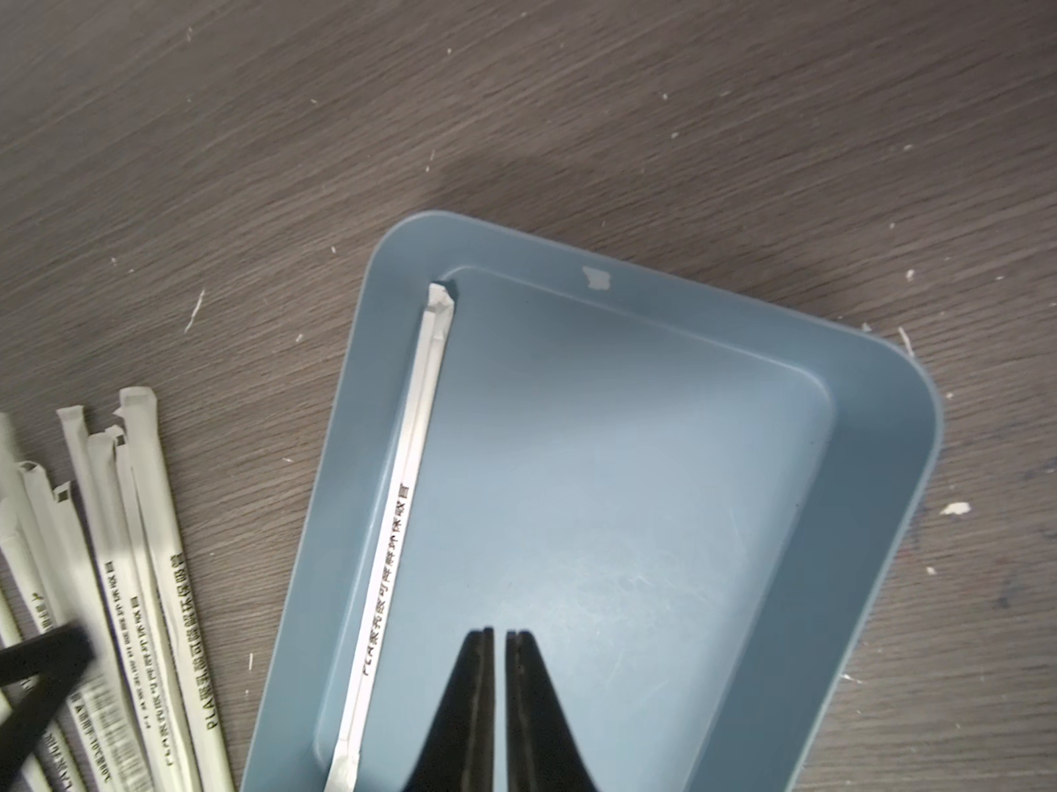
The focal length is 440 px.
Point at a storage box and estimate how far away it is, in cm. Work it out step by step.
Pixel: (884, 480)
Opposite edges: (312, 494), (862, 626)
Span in the image = sqrt((862 - 312)^2 + (626 - 494)^2) = 566 px
Physical span ≈ 18.6 cm
Distance = focal length * physical span / span in the image = 440 * 18.6 / 566 = 14.5 cm
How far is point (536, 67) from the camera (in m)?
0.178
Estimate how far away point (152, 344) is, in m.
0.234
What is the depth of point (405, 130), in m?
0.193
